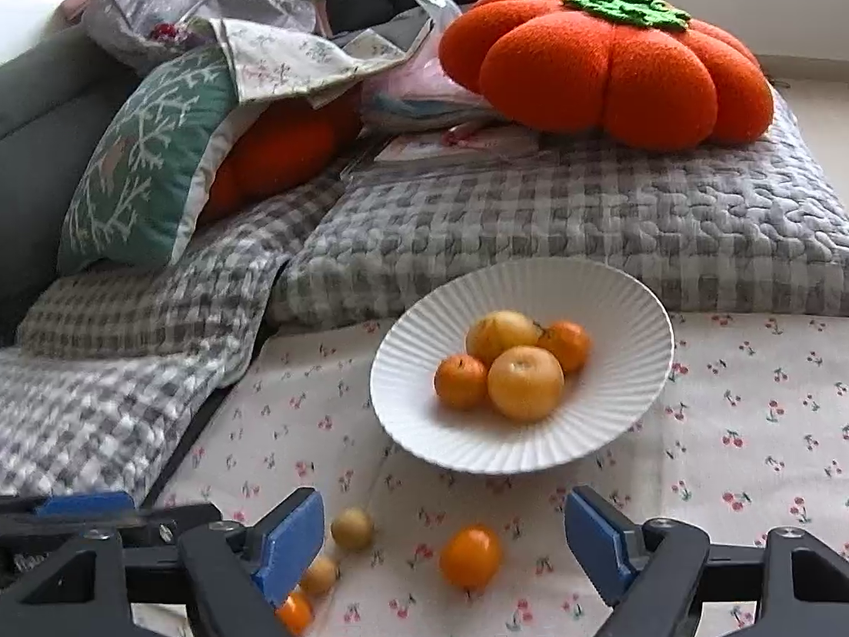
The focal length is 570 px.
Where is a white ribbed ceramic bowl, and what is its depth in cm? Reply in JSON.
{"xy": [634, 312], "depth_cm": 39.2}
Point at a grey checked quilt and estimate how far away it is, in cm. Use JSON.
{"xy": [603, 228], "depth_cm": 44.6}
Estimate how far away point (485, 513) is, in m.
0.349
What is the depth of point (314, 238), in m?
0.567
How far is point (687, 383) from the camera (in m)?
0.375
